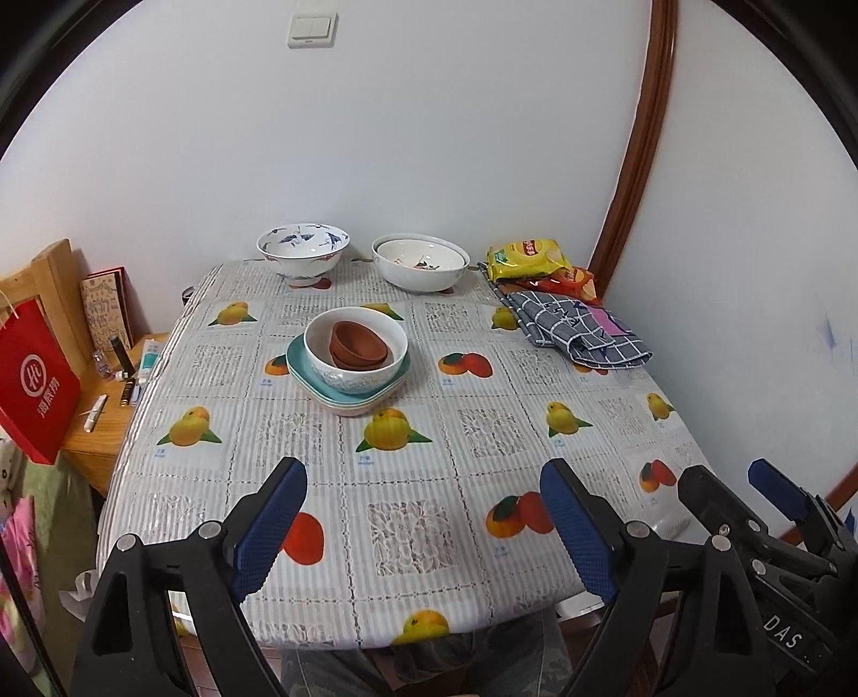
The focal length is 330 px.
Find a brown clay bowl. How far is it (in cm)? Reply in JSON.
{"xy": [353, 335], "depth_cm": 40.5}
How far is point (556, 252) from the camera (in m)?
0.65
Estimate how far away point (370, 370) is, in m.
0.38
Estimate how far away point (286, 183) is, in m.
0.55
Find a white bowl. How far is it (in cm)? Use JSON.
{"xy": [317, 335], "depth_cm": 37.2}
